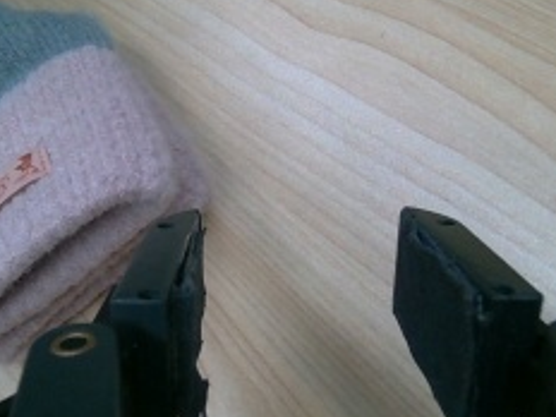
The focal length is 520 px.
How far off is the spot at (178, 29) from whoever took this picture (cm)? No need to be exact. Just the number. 19
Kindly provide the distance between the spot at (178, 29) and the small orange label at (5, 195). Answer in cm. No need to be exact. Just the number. 9
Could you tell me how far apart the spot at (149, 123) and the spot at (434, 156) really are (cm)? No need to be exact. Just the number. 8
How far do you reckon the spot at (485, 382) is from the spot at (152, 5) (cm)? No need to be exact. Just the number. 17
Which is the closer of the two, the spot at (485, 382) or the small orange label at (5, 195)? spot at (485, 382)
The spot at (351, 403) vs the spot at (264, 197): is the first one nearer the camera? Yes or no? Yes
